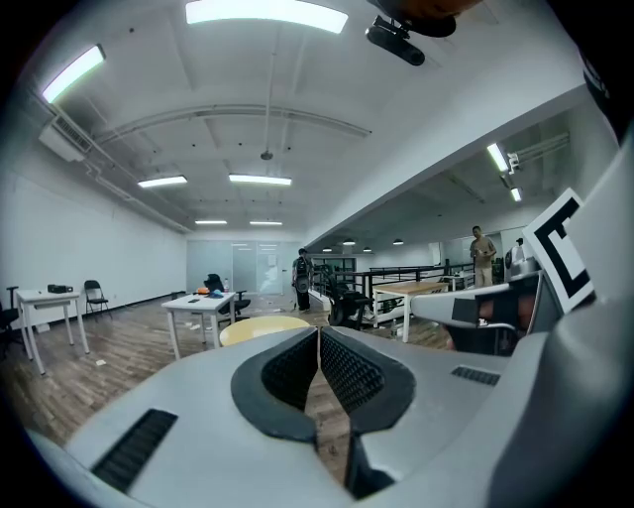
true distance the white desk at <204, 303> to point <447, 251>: 877 centimeters.
